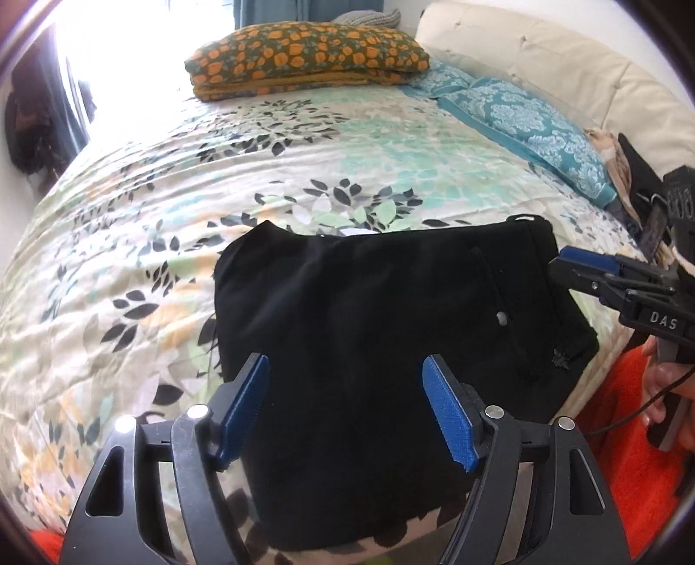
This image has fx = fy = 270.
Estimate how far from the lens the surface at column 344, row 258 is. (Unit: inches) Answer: 8.6
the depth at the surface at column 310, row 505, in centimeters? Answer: 13.1
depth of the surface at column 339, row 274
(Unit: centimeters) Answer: 21.1
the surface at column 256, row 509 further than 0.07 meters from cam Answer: yes
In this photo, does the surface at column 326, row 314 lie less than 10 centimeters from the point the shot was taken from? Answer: no
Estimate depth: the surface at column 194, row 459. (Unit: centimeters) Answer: 5.0
